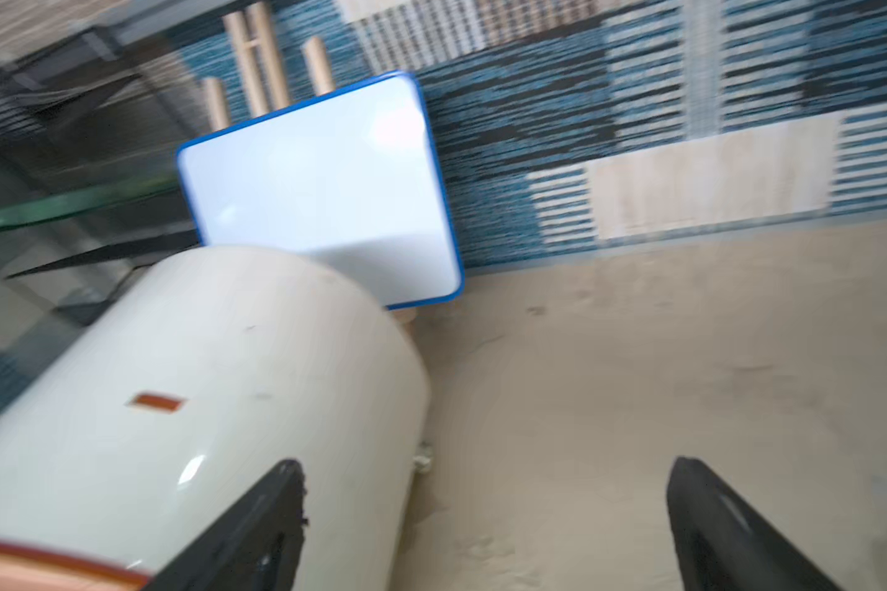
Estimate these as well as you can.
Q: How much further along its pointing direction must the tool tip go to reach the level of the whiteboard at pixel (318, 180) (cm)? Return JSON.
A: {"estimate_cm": 35.6}
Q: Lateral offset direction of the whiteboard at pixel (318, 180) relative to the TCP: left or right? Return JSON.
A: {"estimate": "left"}
